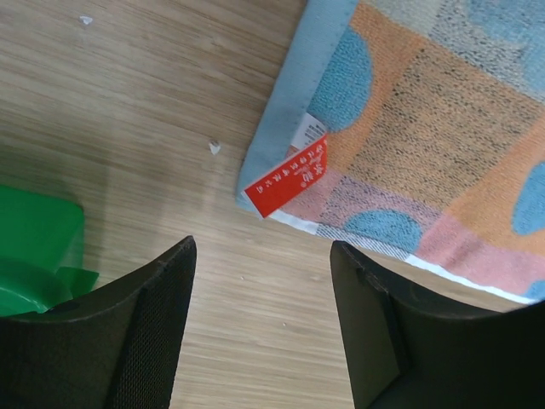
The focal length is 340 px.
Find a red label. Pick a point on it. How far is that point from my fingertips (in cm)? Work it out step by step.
Where the fingertips would meet: at (265, 247), depth ≈ 14.9 cm
Red label: at (303, 168), depth ≈ 14.1 cm
Forward = object depth − fingertip depth = 14.1 − 14.9 = -0.8 cm
Right of the fingertips ≈ 1.6 cm
Down from the fingertips ≈ -3.4 cm
Distance = √(forward² + right² + down²) = √((-0.8)² + 1.6² + (-3.4)²) = 3.8 cm
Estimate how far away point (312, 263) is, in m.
0.189
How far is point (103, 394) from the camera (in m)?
0.068
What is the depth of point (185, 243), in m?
0.137
